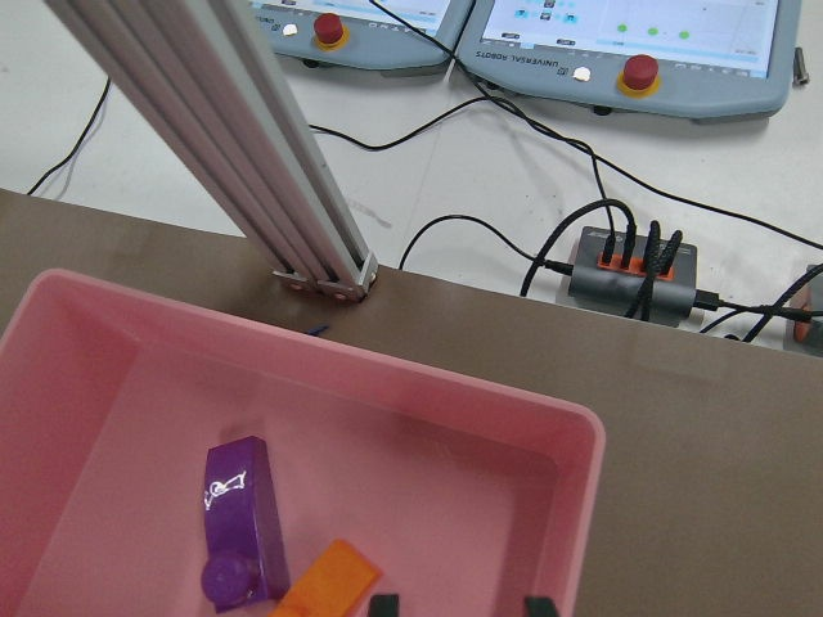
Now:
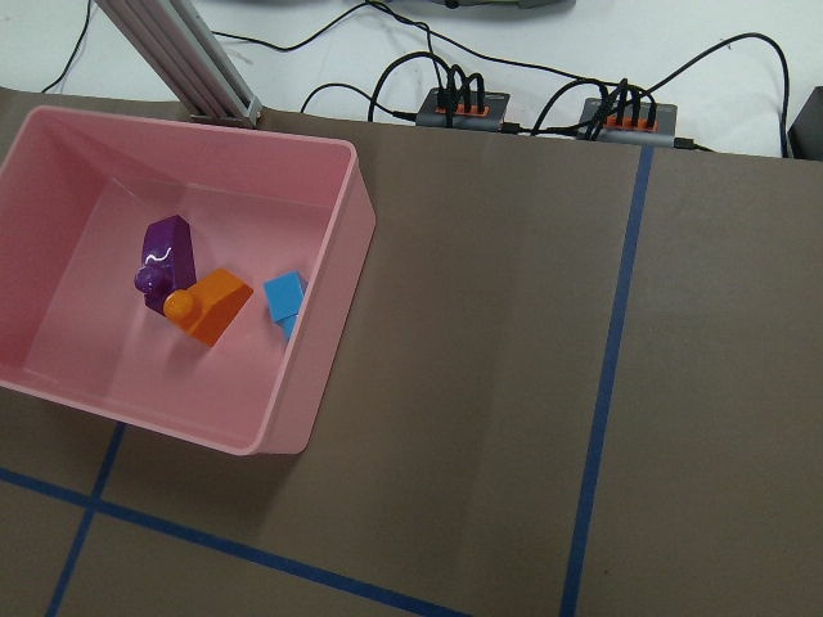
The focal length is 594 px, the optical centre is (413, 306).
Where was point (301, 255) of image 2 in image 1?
[445, 516]
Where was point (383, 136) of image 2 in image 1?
[559, 331]
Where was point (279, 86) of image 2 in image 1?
[366, 199]
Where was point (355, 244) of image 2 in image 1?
[557, 540]
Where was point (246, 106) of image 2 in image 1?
[359, 267]
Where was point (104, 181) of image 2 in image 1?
[136, 353]
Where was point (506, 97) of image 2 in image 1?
[692, 250]
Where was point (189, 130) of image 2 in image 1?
[301, 343]
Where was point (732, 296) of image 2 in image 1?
out of view
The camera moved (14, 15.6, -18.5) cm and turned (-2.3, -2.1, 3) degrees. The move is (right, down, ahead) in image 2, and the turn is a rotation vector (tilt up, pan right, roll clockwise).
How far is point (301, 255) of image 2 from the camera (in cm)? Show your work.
Match in image 1: (445, 516)
Lens distortion: small
Corrected for the turn = (445, 516) rotated by (2.3, 2.1, -3) degrees = (477, 488)
Disparity in y = 488 - 255 = 233 px
Pixels from centre = 488 - 306 = 182 px
Depth = (focal length × move down - pixels from centre × move ahead) / disparity = (594 × 15.6 - 182 × (-18.5)) / 233 = (9266.4 - (-3367)) / 233 = 12633.4 / 233 = 54.2 cm
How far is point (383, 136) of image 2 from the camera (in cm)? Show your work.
Match in image 1: (559, 331)
Lens distortion: small
Corrected for the turn = (559, 331) rotated by (2.3, 2.1, -3) degrees = (583, 299)
Disparity in x = 583 - 383 = 200 px
Pixels from centre = 583 - 413 = 170 px
Depth = (focal length × move right - pixels from centre × move ahead) / disparity = (594 × 14 - 170 × (-18.5)) / 200 = (8316 - (-3145)) / 200 = 11461 / 200 = 57.3 cm
